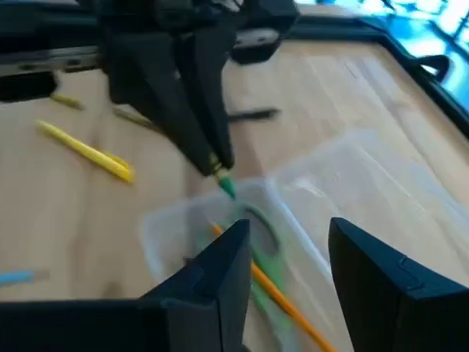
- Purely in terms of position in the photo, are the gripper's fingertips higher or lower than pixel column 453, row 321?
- Higher
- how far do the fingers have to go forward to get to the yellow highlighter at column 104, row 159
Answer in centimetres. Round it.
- 23 centimetres
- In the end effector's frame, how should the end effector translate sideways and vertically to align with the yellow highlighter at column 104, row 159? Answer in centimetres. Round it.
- Left 18 centimetres, then down 4 centimetres
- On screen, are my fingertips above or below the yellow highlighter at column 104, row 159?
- Below
